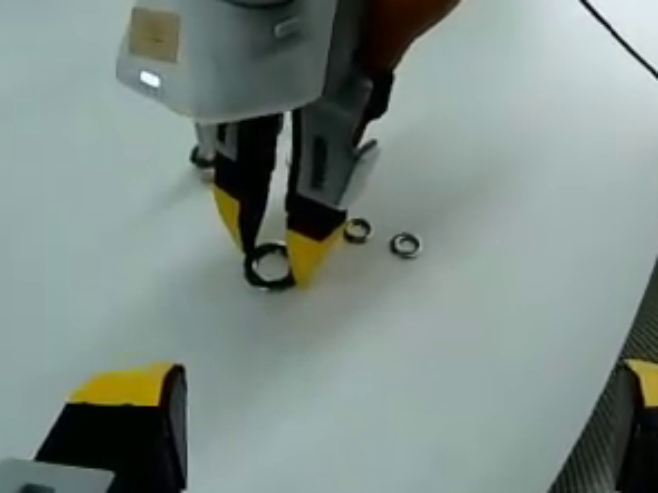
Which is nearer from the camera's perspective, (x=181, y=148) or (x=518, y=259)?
(x=518, y=259)

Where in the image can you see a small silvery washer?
[357,230]

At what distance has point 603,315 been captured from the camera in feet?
0.802

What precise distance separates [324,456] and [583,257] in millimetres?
199

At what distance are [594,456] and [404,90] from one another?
0.327 meters

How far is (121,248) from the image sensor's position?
0.280 meters

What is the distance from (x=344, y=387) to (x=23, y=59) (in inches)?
20.96

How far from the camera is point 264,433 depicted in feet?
0.689

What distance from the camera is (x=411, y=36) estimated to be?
0.173 meters

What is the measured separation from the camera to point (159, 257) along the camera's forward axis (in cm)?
27.6

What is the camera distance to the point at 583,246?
0.279 metres

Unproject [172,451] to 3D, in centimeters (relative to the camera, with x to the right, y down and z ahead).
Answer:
(-3.4, 4.5, 9.2)

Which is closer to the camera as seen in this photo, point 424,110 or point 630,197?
point 630,197

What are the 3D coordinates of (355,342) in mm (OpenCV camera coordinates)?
(13, 50, 242)

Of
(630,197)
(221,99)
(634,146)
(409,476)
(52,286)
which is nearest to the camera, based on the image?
(221,99)

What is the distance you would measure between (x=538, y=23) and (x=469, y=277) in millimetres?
435

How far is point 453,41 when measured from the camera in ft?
1.532

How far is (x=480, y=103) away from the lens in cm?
38.3
